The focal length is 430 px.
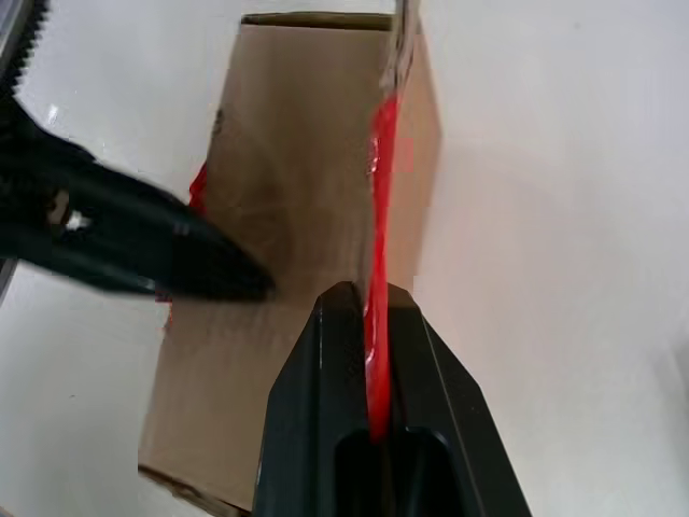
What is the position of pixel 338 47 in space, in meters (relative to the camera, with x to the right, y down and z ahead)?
(0.000, -0.061, 0.123)

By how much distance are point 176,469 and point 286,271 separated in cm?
6.3

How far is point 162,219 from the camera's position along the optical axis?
115mm

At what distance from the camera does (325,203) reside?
0.118m

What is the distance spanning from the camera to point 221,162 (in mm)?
131

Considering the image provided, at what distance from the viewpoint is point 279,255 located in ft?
0.393

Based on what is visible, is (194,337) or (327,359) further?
(194,337)

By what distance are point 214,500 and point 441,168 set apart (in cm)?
16.4

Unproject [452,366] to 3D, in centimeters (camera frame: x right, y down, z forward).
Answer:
(1.7, 1.7, 6.4)

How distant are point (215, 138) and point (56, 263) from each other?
0.058 m

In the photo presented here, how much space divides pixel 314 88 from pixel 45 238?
8.6 cm

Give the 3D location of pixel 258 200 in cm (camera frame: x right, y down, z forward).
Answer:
(-2.4, -1.6, 12.5)

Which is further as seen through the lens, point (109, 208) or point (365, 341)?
point (109, 208)

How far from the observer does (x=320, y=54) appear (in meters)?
0.124

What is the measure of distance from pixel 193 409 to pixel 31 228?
67mm

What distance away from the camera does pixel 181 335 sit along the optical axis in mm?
127

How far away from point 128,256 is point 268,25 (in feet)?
0.272

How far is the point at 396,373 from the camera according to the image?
0.203 ft

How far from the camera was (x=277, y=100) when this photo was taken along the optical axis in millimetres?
127

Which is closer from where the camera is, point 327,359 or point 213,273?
point 327,359

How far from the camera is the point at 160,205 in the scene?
116 mm
